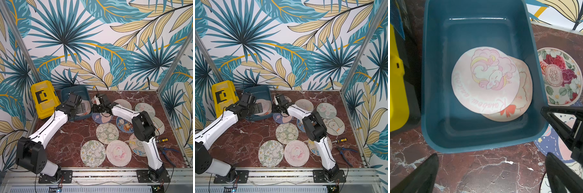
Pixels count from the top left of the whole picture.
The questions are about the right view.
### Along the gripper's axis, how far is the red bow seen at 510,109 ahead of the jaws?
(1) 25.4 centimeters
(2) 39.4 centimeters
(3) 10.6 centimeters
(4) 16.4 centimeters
(4)

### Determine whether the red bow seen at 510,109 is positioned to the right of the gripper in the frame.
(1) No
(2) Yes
(2)

